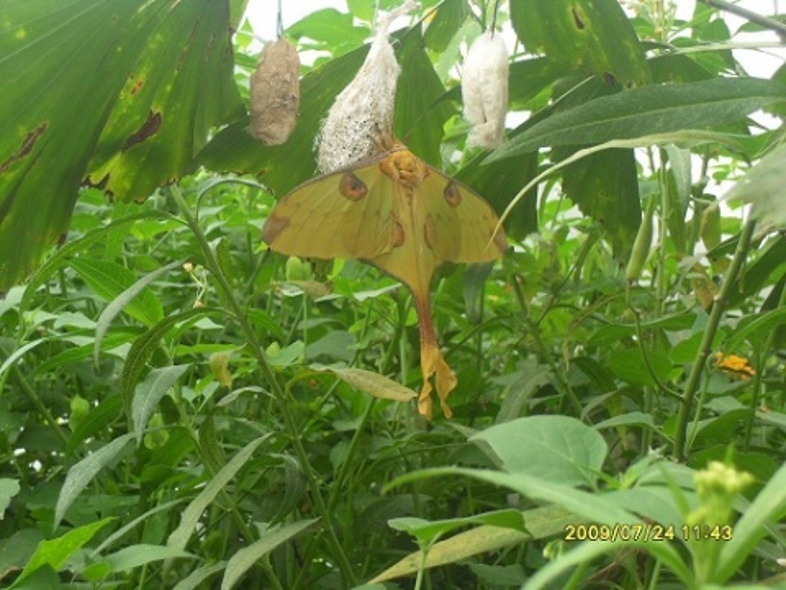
the broad green leaf at (536, 492) broader than 2 cm
A: Yes B: No
Answer:
A
i need the depth for the broad green leaf at (536, 492)
A: 72.4 cm B: 154.7 cm C: 15.9 cm D: 33.9 cm
Answer:
A
How wide should I open the fingers to get around the thin twig at (709, 340), in cm?
Answer:
0.7 cm
